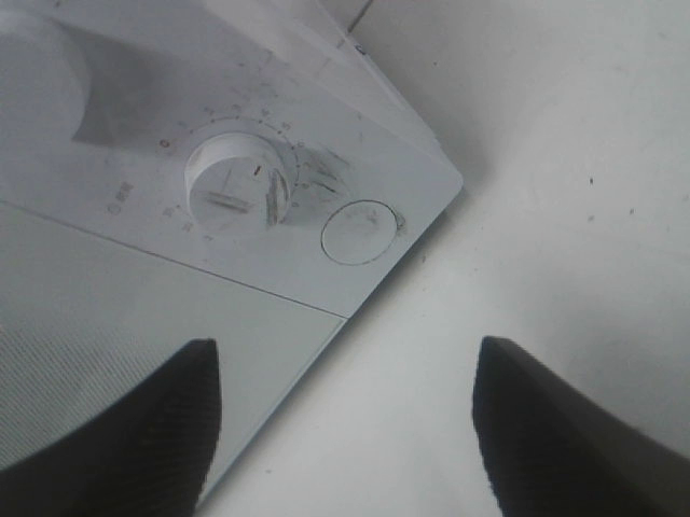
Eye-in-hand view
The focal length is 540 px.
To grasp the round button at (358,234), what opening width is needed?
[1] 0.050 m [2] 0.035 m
[2] 0.035 m
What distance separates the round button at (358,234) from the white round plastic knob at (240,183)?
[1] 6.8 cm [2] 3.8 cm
[1] 6.8 cm
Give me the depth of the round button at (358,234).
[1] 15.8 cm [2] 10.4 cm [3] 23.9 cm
[3] 23.9 cm
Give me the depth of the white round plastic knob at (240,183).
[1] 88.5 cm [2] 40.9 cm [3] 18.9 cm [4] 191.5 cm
[3] 18.9 cm
